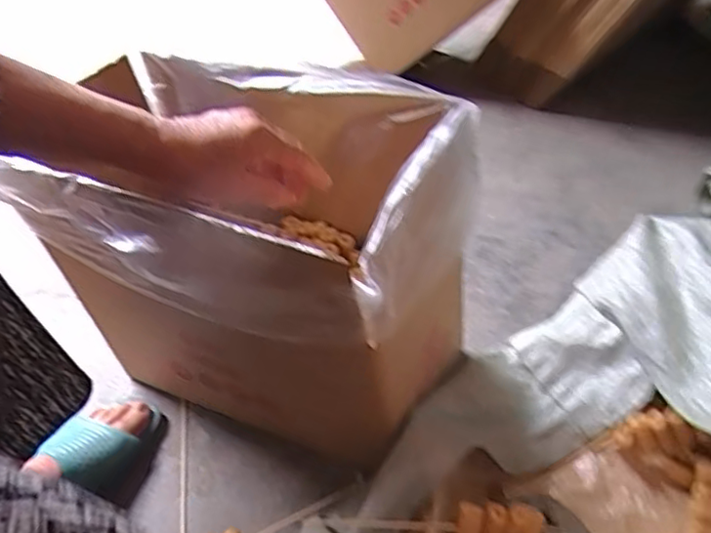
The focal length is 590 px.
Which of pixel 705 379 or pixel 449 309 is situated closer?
pixel 705 379

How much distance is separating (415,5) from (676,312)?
82.5 centimetres

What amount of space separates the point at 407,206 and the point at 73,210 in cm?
27.9

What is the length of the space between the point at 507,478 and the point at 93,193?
0.453 m

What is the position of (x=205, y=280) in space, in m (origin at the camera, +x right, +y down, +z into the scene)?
(-0.110, 0.010, 0.449)

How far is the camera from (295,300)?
423 millimetres

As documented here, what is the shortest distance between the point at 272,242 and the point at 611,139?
2.755 ft

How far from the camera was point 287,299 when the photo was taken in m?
0.427

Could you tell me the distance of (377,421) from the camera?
555mm

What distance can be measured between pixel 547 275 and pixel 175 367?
48.8cm

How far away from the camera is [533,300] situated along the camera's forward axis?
78.0 cm

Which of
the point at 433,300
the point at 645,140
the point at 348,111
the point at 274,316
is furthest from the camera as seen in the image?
the point at 645,140

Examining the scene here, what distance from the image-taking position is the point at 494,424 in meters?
0.609

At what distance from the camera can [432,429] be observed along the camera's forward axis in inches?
21.28

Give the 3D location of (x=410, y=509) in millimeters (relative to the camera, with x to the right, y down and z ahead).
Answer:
(46, 201, 490)

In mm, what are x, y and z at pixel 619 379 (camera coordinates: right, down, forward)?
(280, 120, 611)

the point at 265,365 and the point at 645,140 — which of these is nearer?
the point at 265,365

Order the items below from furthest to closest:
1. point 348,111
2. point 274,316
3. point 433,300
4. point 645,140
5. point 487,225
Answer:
point 645,140, point 487,225, point 348,111, point 433,300, point 274,316

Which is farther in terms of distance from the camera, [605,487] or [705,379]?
[605,487]

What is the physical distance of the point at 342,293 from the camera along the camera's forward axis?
1.312ft

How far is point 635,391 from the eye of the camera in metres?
0.591

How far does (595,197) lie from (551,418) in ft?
1.454

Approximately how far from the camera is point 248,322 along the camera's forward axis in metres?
0.459
